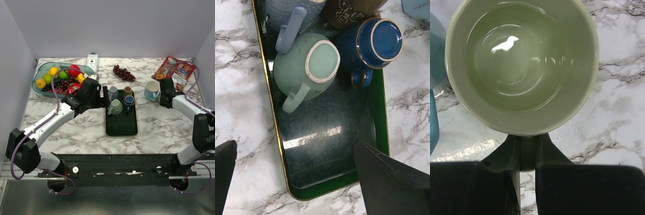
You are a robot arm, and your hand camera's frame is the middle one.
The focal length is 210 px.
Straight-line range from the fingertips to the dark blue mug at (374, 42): 168 millimeters.
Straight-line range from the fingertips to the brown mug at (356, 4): 199 millimeters.
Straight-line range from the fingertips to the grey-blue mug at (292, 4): 150 millimeters.
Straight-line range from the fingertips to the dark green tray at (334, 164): 207 millimeters.
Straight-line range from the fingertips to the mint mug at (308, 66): 118 millimeters.
